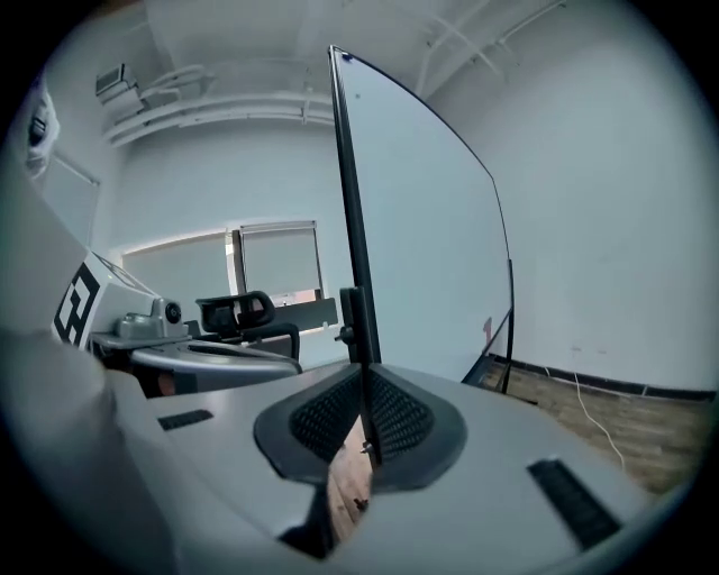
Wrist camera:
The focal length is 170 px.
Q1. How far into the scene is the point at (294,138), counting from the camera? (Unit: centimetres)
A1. 143.1 cm

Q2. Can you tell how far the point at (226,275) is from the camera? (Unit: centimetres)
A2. 131.9 cm

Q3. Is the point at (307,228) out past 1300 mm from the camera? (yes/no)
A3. yes

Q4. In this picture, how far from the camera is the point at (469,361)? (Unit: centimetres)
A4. 45.1 cm

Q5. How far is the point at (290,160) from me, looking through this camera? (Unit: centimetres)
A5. 143.9 cm

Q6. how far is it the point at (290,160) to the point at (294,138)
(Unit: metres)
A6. 0.302 m

